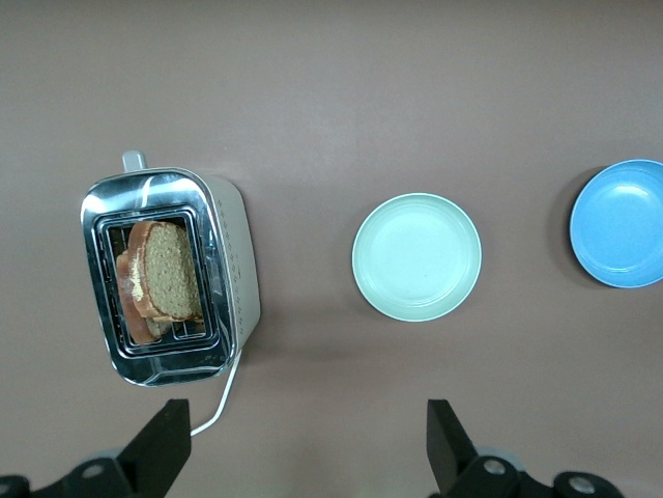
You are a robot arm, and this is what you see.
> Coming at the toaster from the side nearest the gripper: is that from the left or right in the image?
right
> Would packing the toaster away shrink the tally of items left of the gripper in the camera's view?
yes
